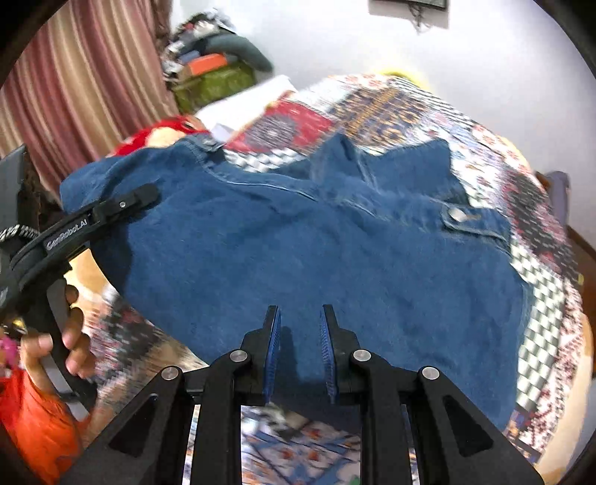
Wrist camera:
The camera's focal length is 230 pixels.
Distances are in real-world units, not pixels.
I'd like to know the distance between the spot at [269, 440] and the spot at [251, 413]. 3.0 centimetres
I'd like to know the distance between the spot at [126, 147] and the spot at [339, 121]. 57.4 centimetres
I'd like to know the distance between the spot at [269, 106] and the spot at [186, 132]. 23.5 centimetres
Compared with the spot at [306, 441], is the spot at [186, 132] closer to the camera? no
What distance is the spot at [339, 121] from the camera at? 43.0 centimetres
